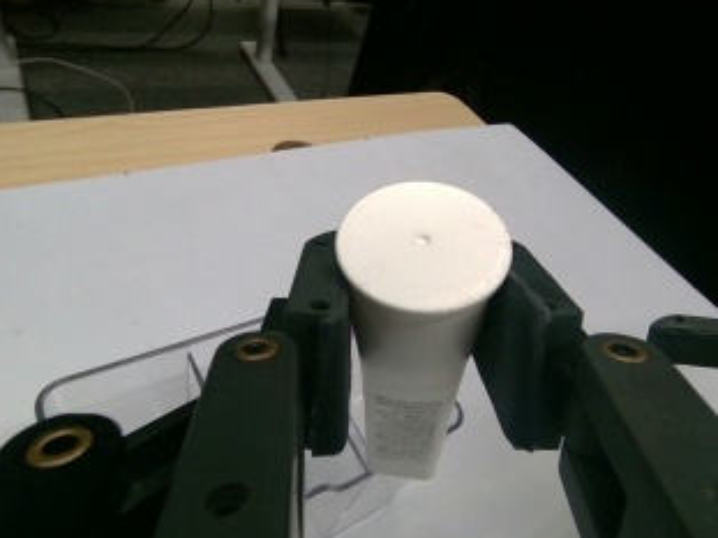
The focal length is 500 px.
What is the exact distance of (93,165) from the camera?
37.3 centimetres

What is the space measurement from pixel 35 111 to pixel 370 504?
147.5 centimetres

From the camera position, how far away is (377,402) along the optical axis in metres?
0.123

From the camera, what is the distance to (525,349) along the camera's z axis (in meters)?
0.083

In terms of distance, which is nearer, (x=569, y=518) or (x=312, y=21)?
(x=569, y=518)

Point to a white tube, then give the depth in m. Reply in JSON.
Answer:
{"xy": [421, 329], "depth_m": 0.088}

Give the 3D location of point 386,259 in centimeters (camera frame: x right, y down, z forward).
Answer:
(0.5, -0.2, 9.1)

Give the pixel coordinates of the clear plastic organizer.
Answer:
(135,379)

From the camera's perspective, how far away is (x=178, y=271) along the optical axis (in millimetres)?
306

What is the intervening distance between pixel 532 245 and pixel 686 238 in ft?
1.763

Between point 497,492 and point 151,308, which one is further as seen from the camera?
point 151,308

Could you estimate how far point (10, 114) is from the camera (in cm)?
123.9

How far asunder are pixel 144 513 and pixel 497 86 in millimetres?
1201

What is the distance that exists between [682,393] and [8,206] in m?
0.356

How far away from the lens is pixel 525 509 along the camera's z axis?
0.259m

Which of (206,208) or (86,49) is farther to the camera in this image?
(86,49)

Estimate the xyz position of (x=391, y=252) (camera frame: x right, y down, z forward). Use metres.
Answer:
(0.006, -0.003, 0.092)

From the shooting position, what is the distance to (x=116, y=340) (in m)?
0.268

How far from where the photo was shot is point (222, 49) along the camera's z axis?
1767mm
